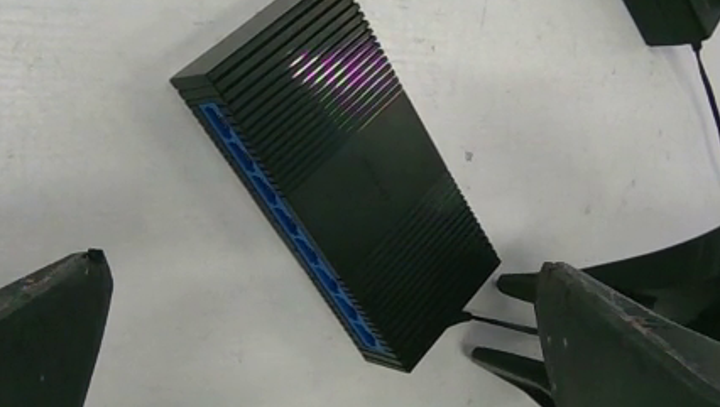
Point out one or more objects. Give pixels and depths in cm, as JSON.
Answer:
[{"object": "black ribbed rectangular switch box", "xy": [343, 173], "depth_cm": 26.1}]

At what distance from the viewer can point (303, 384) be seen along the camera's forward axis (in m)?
0.288

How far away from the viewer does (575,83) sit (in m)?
0.379

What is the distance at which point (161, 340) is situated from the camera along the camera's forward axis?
0.251 meters

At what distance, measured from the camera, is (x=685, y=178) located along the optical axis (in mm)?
446

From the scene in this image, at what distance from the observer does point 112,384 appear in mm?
242

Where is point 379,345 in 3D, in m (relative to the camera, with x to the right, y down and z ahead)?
(0.007, 0.055, 0.284)

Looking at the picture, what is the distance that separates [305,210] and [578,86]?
0.194 metres

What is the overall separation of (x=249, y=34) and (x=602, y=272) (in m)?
0.176

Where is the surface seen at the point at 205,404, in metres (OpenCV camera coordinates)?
(-0.056, 0.072, 0.263)

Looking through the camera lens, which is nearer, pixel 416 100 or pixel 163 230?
pixel 163 230

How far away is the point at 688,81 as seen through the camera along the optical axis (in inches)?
17.51

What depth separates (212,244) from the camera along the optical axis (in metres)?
0.261

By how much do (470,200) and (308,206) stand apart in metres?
0.108

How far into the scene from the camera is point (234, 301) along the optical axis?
0.267 metres

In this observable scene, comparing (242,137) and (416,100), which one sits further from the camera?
(416,100)

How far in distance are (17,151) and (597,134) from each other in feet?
0.947
